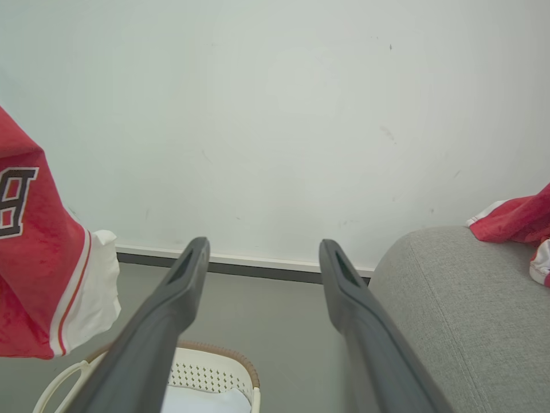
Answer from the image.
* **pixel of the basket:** column 222, row 367
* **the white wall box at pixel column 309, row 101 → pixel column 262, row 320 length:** Not in frame
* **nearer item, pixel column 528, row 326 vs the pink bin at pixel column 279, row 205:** Can't see any pink bin
